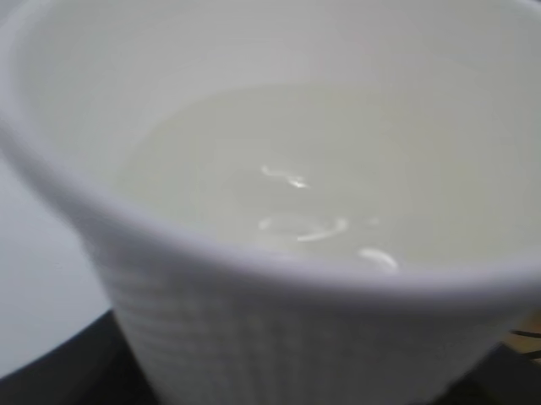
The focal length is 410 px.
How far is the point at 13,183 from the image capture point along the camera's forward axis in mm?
402

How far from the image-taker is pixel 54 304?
0.291 m

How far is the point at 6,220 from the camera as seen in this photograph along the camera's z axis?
1.177ft

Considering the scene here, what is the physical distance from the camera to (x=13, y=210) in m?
0.370

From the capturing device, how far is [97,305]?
292mm

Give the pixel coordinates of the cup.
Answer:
(254, 337)

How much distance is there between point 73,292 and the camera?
300mm

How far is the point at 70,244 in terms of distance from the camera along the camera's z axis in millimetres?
339

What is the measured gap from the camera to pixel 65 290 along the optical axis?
0.301m
